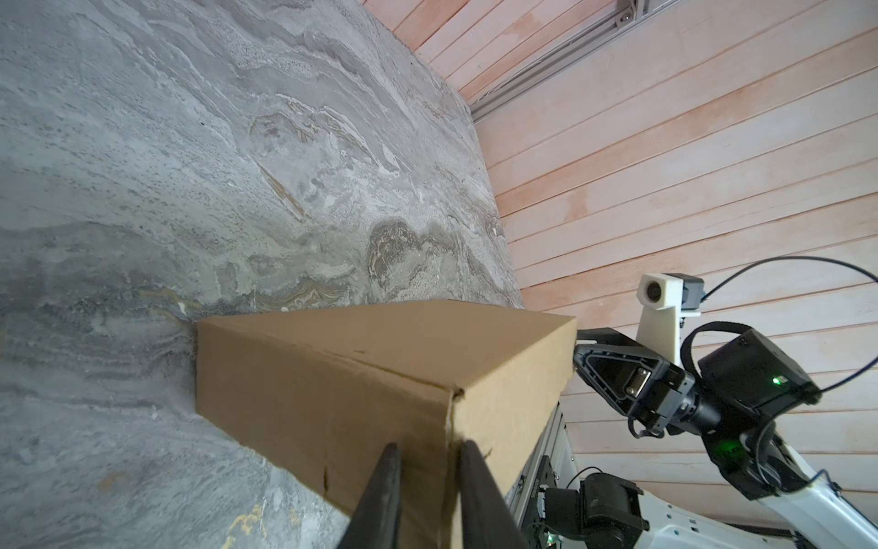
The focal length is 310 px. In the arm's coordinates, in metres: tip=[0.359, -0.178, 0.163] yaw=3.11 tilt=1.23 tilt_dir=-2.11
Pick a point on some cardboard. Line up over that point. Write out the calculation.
Cardboard: pixel (324, 384)
Where the gripper would land: (369, 462)
Offset right in the picture: about -0.015 m
Offset up in the picture: about 0.025 m
Picture right, in the arm's axes = (cos(yaw), sin(yaw)) = (cos(3.11), sin(3.11)) = (-1.000, 0.032)
Picture up, in the arm's axes = (-sin(yaw), cos(yaw)) = (-0.032, -1.000)
Move = offset right * picture right + offset up * picture up = -0.015 * (-1.000, 0.032) + 0.025 * (-0.032, -1.000) = (0.014, -0.025) m
Target = tip + move = (0.359, -0.178) + (0.014, -0.025) = (0.373, -0.203) m
Distance to move = sqrt(0.014^2 + (-0.025)^2) = 0.029 m
Lined up to begin with (within 0.02 m)? 0.029 >= 0.02, so no
